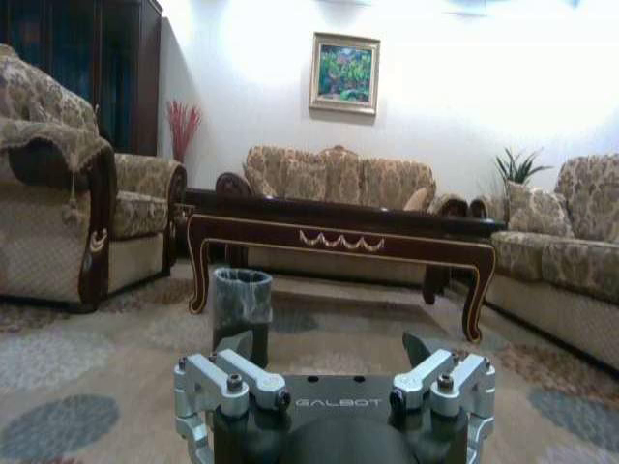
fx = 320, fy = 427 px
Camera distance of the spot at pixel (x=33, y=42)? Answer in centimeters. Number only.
320.3
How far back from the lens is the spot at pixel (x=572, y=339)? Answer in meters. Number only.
1.588
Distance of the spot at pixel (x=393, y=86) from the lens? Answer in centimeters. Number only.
357.8
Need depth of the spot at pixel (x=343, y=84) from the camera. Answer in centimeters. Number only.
358.0
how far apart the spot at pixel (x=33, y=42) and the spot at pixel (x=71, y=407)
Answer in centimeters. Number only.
369.5
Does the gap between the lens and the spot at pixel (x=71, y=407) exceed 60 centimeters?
Yes
